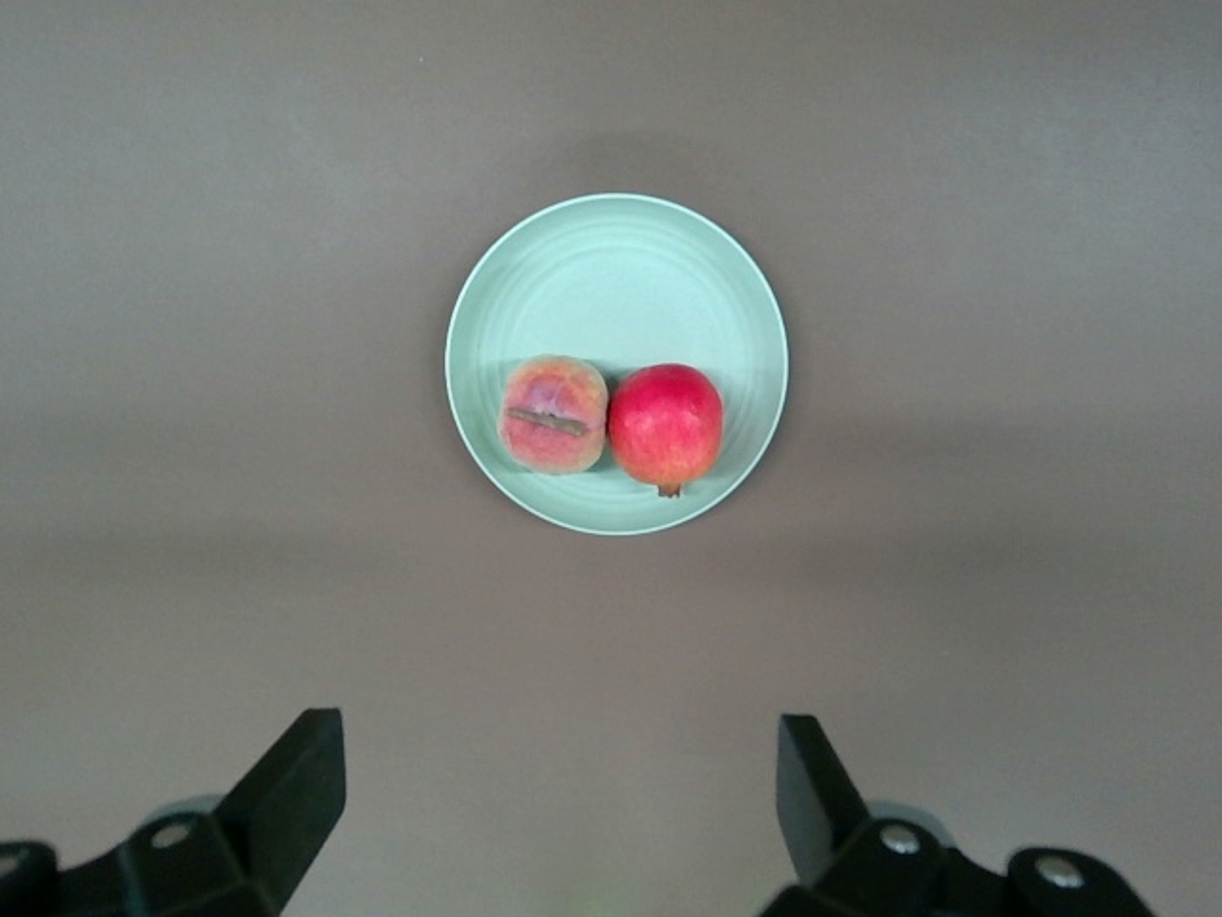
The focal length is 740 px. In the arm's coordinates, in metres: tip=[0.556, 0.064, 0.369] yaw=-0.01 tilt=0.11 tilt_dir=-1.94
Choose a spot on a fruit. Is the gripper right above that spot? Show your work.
Fruit: pixel (663, 415)
Spot straight below the gripper: (613, 443)
Offset right in the picture: about 0.032 m
Offset up in the picture: about 0.021 m
Picture right, in the arm's axes = (cos(yaw), sin(yaw)) = (cos(-0.01), sin(-0.01)) = (1.000, -0.010)
Picture up, in the arm's axes = (-sin(yaw), cos(yaw)) = (0.010, 1.000)
Move = offset right * picture right + offset up * picture up = 0.032 * (1.000, -0.010) + 0.021 * (0.010, 1.000) = (0.032, 0.021) m
Target = tip + move = (0.556, 0.064) + (0.032, 0.021) = (0.588, 0.085) m
Distance to move = sqrt(0.032^2 + 0.021^2) = 0.038 m
Lined up (within 0.02 m)? 0.038 >= 0.02, so no
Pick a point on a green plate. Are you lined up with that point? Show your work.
Green plate: pixel (621, 281)
Spot straight below the gripper: (613, 443)
Offset right in the picture: about 0.005 m
Offset up in the picture: about 0.101 m
Picture right, in the arm's axes = (cos(yaw), sin(yaw)) = (cos(-0.01), sin(-0.01)) = (1.000, -0.010)
Picture up, in the arm's axes = (-sin(yaw), cos(yaw)) = (0.010, 1.000)
Move = offset right * picture right + offset up * picture up = 0.005 * (1.000, -0.010) + 0.101 * (0.010, 1.000) = (0.006, 0.101) m
Target = tip + move = (0.556, 0.064) + (0.006, 0.101) = (0.562, 0.165) m
Distance to move = sqrt(0.006^2 + 0.101^2) = 0.101 m
Lined up (within 0.02 m)? 0.101 >= 0.02, so no
